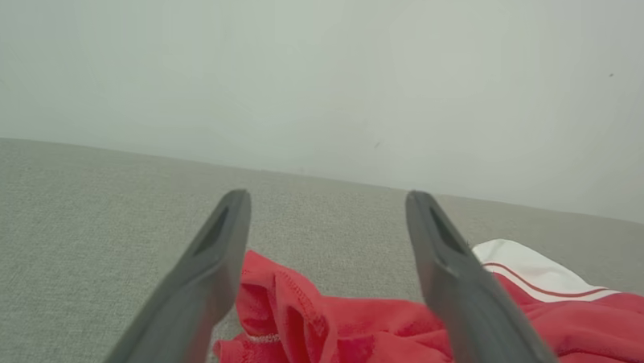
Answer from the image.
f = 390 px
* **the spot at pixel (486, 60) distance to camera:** 638 mm
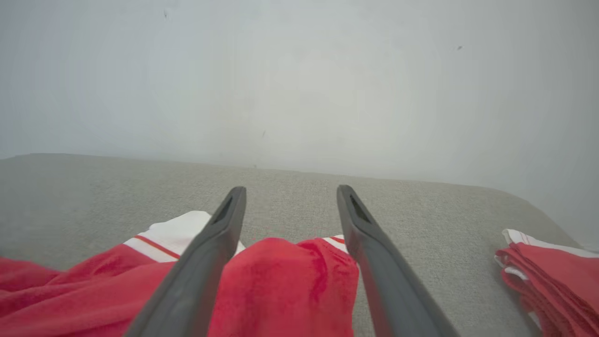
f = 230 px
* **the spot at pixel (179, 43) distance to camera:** 461 mm
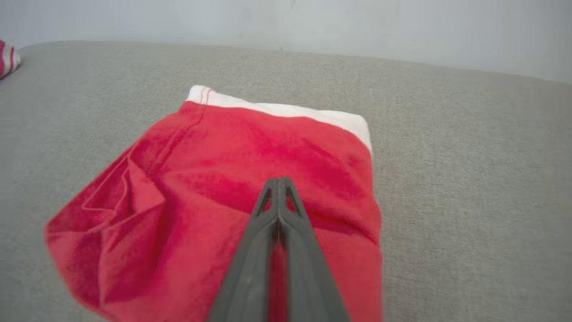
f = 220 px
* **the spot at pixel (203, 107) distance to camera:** 161 mm
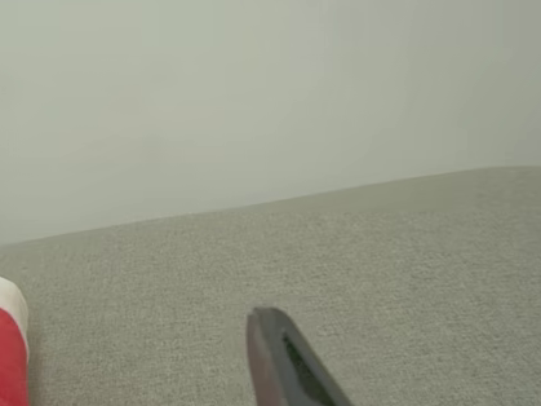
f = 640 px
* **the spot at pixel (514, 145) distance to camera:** 693 mm
